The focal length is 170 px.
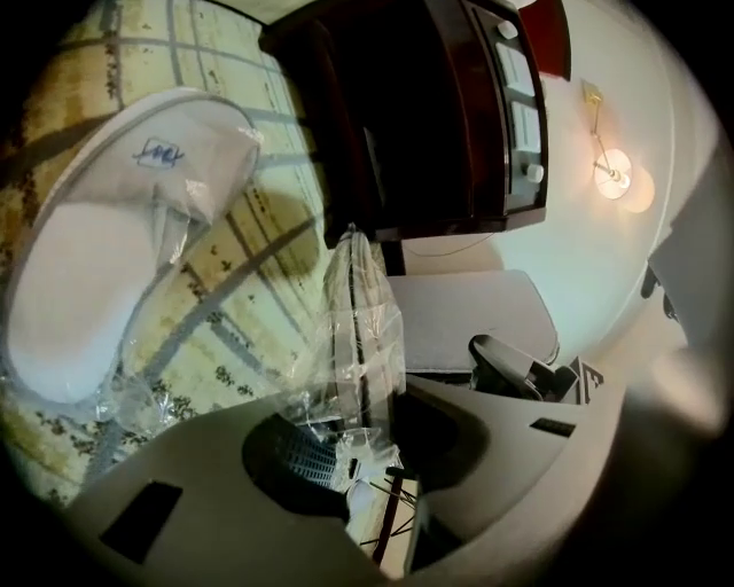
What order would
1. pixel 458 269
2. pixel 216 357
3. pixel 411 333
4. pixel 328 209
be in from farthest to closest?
pixel 458 269 → pixel 411 333 → pixel 328 209 → pixel 216 357

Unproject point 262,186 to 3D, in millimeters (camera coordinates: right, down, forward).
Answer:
(-144, -150, 209)

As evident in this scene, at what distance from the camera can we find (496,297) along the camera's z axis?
1.801ft

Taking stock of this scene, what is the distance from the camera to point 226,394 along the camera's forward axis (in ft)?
0.49

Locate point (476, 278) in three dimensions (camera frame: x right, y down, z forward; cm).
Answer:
(50.4, -5.3, 68.2)

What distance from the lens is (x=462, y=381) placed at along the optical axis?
1.289ft

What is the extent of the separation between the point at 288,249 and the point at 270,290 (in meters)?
0.08

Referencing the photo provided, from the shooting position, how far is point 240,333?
180 millimetres

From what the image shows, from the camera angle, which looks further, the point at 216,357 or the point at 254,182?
the point at 254,182

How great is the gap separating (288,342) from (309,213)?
0.795 feet

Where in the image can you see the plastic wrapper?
[361,333]

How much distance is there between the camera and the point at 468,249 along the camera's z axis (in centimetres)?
80.7

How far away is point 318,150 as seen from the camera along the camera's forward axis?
34.1 cm

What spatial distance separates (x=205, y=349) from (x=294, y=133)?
387mm

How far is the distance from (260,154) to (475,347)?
1.290 ft

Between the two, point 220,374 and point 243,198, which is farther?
point 243,198

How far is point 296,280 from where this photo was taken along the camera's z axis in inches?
11.22

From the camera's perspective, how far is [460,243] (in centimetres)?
80.2
